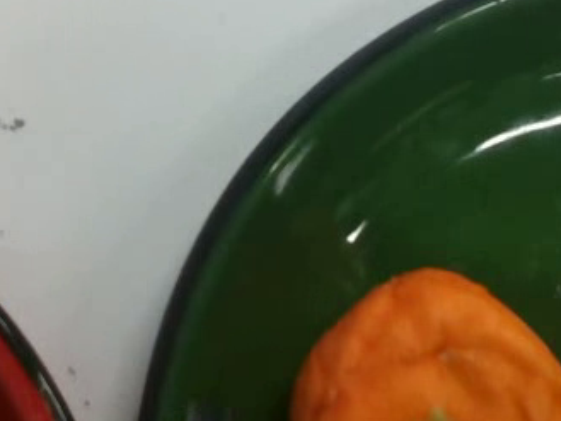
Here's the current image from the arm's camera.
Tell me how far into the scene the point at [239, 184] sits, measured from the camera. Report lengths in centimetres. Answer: 22.4 centimetres
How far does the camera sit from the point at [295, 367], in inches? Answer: 9.3 inches
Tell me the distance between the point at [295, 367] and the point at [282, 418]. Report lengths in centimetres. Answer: 1.2 centimetres
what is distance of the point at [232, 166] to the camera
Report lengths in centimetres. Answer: 25.5 centimetres
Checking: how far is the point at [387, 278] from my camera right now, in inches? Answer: 9.5 inches
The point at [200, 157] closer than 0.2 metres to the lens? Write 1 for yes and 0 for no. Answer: 0
